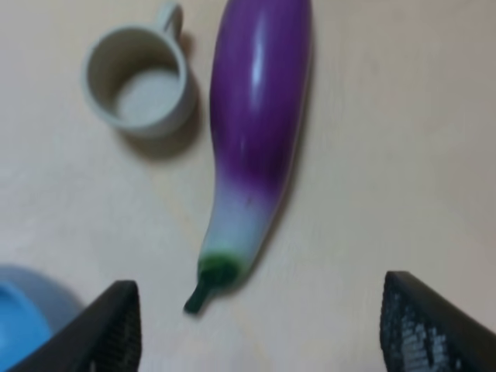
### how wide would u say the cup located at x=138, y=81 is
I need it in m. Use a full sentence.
A gripper closing on the cup located at x=138, y=81 needs an opening of about 0.052 meters.

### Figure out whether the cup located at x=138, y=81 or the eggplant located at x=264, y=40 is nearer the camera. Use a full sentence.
Of the eggplant located at x=264, y=40 and the cup located at x=138, y=81, the lower depth value goes to the eggplant.

